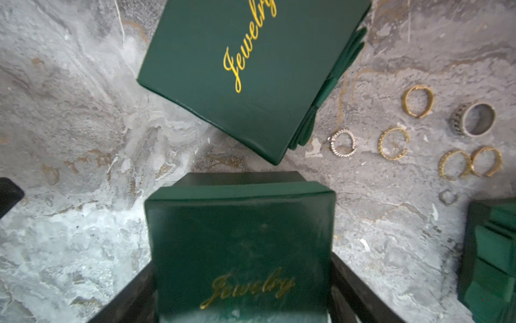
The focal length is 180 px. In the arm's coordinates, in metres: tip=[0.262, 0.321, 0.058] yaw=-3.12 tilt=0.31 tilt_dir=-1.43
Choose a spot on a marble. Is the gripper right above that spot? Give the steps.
Marble: pixel (97, 141)
Where the gripper would land: (251, 219)
Gap right in the image ≈ -0.115 m
Gap up in the image ≈ 0.055 m
Image right, in the arm's axes = (cos(yaw), sin(yaw)) = (cos(-3.12), sin(-3.12)) = (-1.000, -0.022)
Image up, in the arm's axes = (-sin(yaw), cos(yaw)) = (0.022, -1.000)
Move = gap right × image right + gap up × image up = -0.115 × (-1.000, -0.022) + 0.055 × (0.022, -1.000) = (0.116, -0.052) m
Goal = tip + move = (0.262, 0.321) + (0.116, -0.052) = (0.378, 0.269) m
Distance to move = √(0.116² + (-0.052)²) = 0.127 m
Lined up (within 0.02 m)? 0.127 ≥ 0.02, so no
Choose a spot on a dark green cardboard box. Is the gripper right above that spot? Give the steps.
Dark green cardboard box: pixel (250, 63)
Where the gripper would land: (251, 219)
Gap right in the image ≈ -0.001 m
Gap up in the image ≈ 0.094 m
Image right, in the arm's axes = (cos(yaw), sin(yaw)) = (cos(-3.12), sin(-3.12)) = (-1.000, -0.022)
Image up, in the arm's axes = (-sin(yaw), cos(yaw)) = (0.022, -1.000)
Move = gap right × image right + gap up × image up = -0.001 × (-1.000, -0.022) + 0.094 × (0.022, -1.000) = (0.003, -0.094) m
Goal = tip + move = (0.262, 0.321) + (0.003, -0.094) = (0.265, 0.227) m
Distance to move = √(0.003² + (-0.094)²) = 0.094 m
Lined up (within 0.02 m)? 0.094 ≥ 0.02, so no
